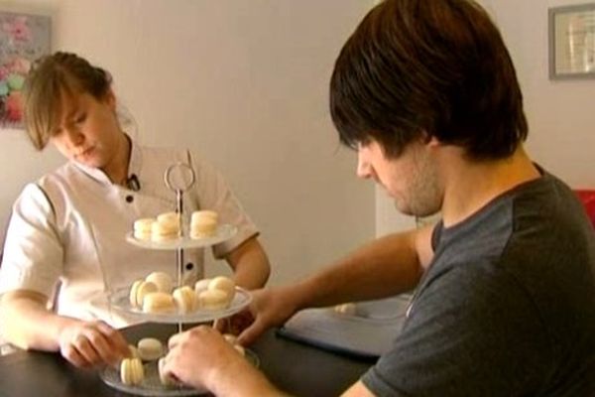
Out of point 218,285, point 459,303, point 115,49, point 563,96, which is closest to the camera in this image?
point 459,303

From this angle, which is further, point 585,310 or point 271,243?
point 271,243

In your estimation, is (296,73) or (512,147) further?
(296,73)

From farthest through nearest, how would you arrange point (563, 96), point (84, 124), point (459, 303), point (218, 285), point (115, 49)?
point (563, 96)
point (115, 49)
point (84, 124)
point (218, 285)
point (459, 303)

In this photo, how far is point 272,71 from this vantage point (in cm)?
281

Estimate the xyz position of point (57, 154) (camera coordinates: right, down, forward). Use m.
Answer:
(-0.67, -0.12, 2.21)

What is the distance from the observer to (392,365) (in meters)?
0.80

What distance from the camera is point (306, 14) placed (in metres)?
2.91

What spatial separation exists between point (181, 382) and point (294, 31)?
1981 millimetres

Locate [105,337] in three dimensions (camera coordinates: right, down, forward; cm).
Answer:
(-30, 22, 124)

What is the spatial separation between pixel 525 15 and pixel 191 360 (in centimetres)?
220

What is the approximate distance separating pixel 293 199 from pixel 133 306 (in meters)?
1.73

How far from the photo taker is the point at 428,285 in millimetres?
838

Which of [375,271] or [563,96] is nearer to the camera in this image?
[375,271]

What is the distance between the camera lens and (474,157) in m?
0.87

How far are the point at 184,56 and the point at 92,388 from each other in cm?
158

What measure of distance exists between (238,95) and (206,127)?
0.58ft

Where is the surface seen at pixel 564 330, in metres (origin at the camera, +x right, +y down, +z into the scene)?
(0.27, 0.13, 0.79)

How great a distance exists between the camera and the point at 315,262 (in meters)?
3.06

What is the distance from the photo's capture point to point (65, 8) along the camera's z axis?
2.21m

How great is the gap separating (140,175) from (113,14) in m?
0.67

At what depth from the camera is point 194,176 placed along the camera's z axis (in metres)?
1.95

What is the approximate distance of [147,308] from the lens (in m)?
1.18
